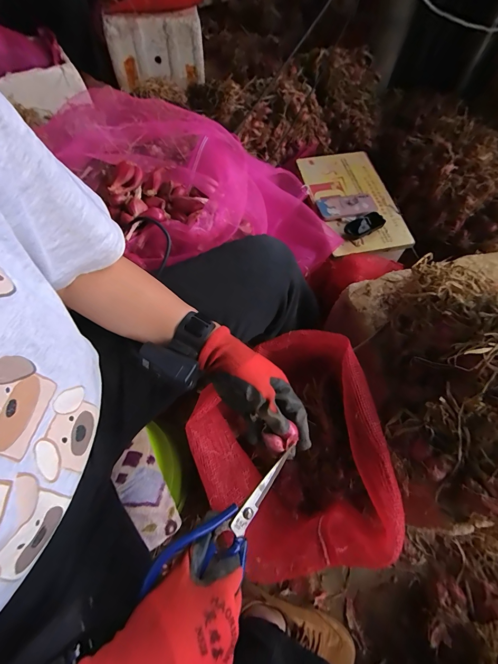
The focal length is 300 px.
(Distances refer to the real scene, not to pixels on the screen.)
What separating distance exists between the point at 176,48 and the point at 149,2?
164 mm

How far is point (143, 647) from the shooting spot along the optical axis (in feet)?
0.736

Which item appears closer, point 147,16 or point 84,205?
point 84,205

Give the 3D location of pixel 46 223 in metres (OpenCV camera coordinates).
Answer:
(-0.178, -0.095, 0.265)

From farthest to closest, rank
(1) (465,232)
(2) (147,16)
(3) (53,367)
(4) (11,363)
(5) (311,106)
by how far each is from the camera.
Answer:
(2) (147,16) > (5) (311,106) > (1) (465,232) > (3) (53,367) > (4) (11,363)

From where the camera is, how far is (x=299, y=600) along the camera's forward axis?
0.624 meters

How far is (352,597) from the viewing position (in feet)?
2.113

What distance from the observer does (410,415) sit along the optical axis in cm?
44.6

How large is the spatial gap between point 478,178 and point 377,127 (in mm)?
474

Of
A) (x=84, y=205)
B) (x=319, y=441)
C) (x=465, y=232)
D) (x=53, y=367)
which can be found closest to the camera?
(x=53, y=367)

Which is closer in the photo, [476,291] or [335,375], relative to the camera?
[476,291]

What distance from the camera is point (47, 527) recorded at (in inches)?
9.89

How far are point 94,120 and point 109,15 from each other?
1.588ft

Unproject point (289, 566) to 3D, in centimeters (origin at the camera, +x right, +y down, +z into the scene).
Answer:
(5.5, 31.3, 40.4)

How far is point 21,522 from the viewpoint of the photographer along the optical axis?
22.3 centimetres

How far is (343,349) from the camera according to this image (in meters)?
0.487

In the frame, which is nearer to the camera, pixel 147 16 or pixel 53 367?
pixel 53 367

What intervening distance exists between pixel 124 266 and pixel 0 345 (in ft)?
0.593

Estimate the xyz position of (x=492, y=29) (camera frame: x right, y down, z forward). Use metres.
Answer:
(0.827, -1.026, 1.024)

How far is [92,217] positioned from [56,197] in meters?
0.038

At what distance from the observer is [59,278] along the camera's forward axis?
312mm

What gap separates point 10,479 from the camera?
0.221 metres

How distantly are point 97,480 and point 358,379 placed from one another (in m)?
0.384
